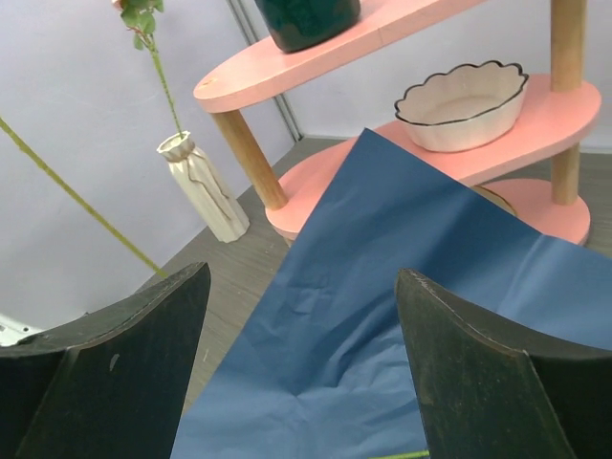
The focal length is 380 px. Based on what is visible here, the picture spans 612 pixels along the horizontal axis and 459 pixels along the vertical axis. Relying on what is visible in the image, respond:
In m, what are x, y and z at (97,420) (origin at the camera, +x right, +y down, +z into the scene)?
(-0.041, 0.037, 0.073)

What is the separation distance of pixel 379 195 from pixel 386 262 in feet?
0.261

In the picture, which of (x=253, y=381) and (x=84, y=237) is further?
(x=84, y=237)

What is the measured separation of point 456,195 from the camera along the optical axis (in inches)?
15.11

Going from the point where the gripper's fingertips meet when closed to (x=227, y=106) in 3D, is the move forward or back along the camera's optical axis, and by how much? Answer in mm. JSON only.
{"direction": "forward", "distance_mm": 176}

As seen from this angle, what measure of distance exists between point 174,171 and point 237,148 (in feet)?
1.147

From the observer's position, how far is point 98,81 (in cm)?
75.3

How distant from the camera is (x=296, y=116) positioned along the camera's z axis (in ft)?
3.555

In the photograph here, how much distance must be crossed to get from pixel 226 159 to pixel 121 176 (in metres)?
0.263

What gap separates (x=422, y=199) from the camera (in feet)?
1.261

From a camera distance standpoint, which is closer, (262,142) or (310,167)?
(310,167)

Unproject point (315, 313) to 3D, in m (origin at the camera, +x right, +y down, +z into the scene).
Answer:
(0.009, 0.098, 0.439)

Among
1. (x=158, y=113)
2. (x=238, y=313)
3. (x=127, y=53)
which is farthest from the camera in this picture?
(x=158, y=113)

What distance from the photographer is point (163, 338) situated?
0.341ft

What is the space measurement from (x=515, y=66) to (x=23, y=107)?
80.3cm

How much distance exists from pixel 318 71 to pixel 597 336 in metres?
0.389

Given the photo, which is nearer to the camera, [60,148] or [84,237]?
[60,148]

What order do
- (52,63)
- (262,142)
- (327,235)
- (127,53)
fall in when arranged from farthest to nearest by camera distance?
1. (262,142)
2. (127,53)
3. (52,63)
4. (327,235)

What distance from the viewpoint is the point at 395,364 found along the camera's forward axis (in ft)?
1.495

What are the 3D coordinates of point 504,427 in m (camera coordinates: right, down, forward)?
(0.037, 0.037, 0.070)

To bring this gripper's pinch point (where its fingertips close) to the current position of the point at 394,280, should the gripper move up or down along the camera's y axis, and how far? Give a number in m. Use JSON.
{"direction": "down", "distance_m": 0.040}

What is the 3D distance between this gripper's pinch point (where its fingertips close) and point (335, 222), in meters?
0.247

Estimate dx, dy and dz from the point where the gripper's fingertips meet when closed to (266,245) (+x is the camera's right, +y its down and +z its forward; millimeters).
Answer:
(-80, 14, 606)

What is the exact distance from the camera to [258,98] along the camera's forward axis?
311mm

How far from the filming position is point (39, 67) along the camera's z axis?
0.686 meters

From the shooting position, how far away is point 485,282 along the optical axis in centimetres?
44.7

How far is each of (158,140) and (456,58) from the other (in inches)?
25.60
